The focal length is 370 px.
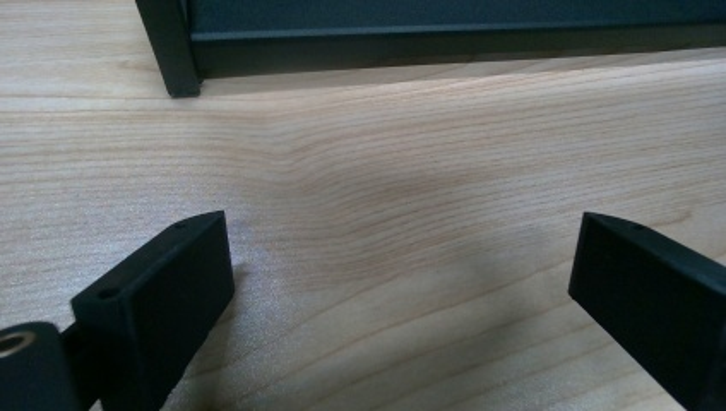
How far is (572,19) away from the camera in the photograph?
0.194 m

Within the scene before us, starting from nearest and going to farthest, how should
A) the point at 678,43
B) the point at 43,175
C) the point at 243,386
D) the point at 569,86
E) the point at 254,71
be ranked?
the point at 243,386 < the point at 43,175 < the point at 254,71 < the point at 569,86 < the point at 678,43

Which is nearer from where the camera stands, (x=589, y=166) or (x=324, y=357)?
(x=324, y=357)

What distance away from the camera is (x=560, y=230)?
0.476ft

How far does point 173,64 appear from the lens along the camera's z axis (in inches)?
5.60

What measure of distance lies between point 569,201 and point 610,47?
11.7 centimetres

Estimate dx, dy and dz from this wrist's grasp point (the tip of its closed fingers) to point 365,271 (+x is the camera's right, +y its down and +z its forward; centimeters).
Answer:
(-0.9, 1.4, 1.1)

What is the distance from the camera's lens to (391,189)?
0.144 m

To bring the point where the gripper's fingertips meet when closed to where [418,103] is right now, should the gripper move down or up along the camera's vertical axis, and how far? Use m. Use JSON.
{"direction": "up", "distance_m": 0.055}

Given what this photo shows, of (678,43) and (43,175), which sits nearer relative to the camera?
(43,175)

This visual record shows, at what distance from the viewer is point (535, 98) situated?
0.605 feet

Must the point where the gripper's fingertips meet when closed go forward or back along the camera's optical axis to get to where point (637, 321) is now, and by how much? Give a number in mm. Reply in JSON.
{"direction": "back", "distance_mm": 36}

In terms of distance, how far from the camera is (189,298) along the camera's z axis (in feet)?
0.243

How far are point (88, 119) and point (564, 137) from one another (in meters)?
0.202

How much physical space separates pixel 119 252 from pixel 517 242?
0.451ft

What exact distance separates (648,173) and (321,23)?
16.3 centimetres

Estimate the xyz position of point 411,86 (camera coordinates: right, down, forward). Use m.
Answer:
(0.023, -0.057, 0.176)

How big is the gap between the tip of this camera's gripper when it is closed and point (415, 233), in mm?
24

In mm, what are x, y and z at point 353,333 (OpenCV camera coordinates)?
(-3, 39, 115)

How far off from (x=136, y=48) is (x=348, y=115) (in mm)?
99

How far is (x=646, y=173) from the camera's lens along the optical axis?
0.552 feet

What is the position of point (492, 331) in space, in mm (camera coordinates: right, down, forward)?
(42, 41, 121)

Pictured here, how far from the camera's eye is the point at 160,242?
7.4 cm

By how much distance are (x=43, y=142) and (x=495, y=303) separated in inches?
6.72

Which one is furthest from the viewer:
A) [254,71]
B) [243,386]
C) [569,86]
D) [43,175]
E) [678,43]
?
[678,43]

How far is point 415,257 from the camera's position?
0.427 feet

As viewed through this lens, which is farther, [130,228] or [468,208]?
[468,208]
